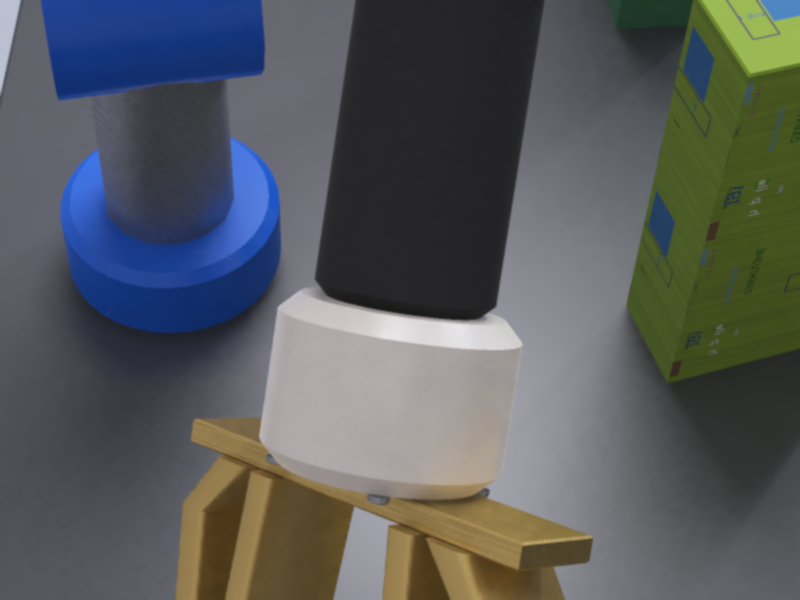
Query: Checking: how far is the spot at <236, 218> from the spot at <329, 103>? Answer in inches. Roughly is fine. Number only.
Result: 4
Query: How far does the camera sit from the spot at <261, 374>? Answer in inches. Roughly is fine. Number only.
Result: 25
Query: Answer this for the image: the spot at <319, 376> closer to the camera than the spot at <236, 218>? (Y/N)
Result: Y
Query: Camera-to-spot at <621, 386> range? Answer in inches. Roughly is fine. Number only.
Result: 25
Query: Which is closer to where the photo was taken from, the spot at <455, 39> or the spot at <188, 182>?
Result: spot at <455, 39>
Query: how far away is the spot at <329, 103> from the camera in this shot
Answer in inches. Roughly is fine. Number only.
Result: 29
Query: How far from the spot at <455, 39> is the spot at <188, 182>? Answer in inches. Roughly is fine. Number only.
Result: 11
